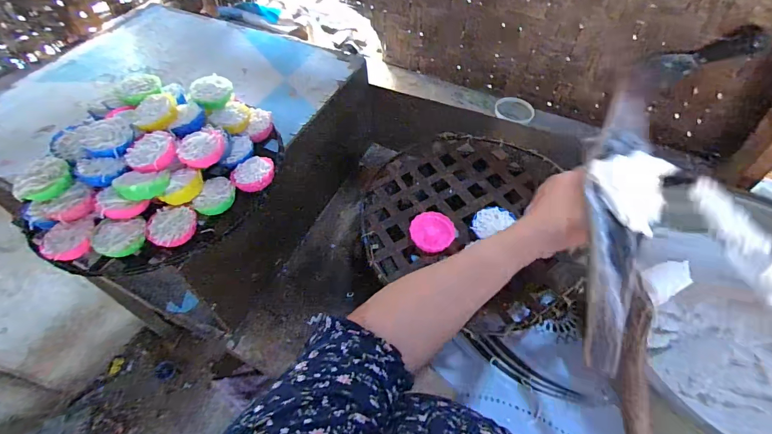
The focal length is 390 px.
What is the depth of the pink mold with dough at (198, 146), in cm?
54.0
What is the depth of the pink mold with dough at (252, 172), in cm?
57.3
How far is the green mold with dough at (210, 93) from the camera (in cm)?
61.7
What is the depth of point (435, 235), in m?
0.547
